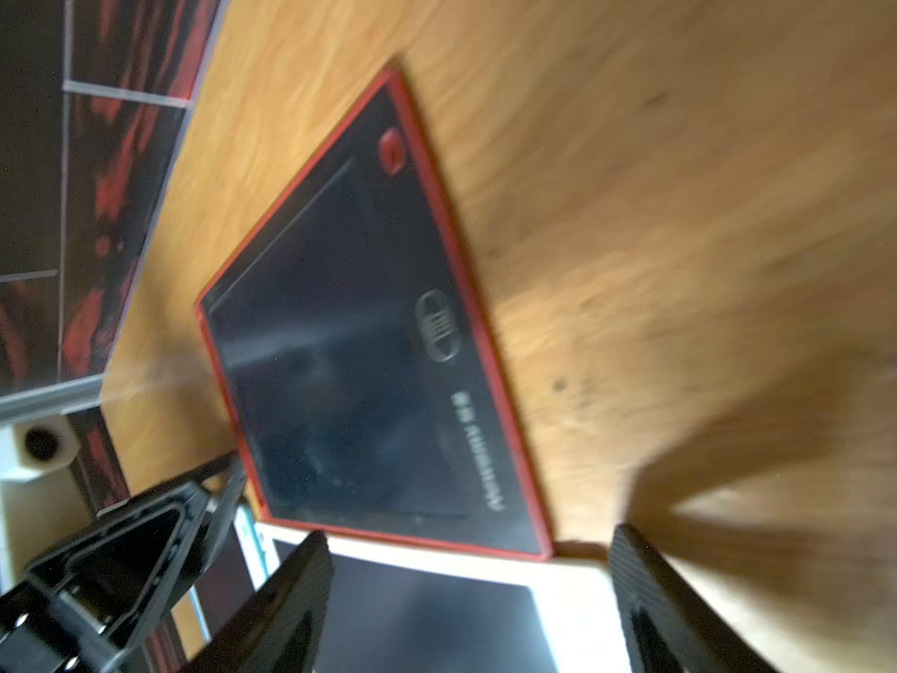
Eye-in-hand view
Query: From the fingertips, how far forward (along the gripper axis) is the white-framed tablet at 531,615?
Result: 0.3 in
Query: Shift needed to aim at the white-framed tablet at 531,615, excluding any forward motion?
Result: 0.9 in to the right, 1.6 in down
